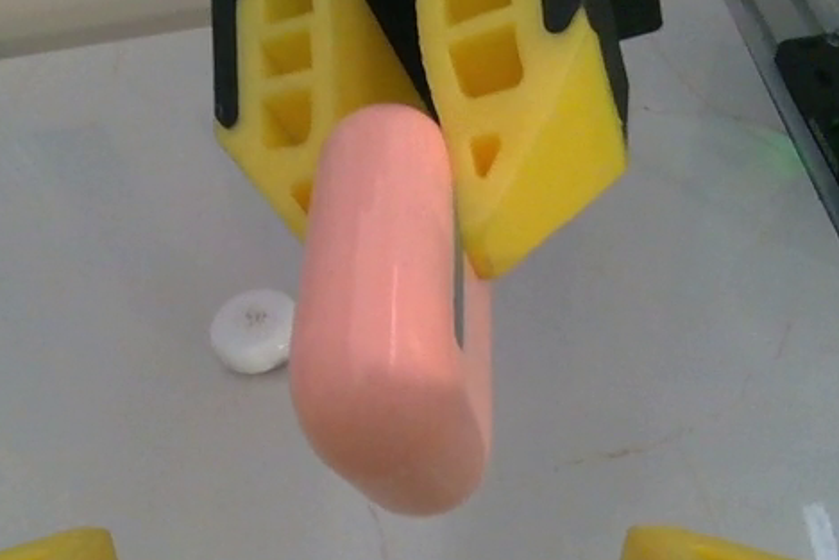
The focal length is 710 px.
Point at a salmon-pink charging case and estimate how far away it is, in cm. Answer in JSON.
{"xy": [389, 365], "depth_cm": 8.0}
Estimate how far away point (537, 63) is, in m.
0.102
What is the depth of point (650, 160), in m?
0.407
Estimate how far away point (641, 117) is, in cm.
43.2
